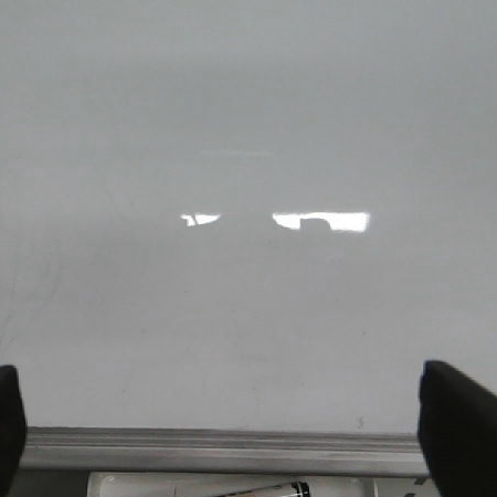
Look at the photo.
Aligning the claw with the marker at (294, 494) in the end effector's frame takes 2.0 in to the right and 8.6 in down.
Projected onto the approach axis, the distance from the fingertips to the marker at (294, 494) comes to 7.7 in.
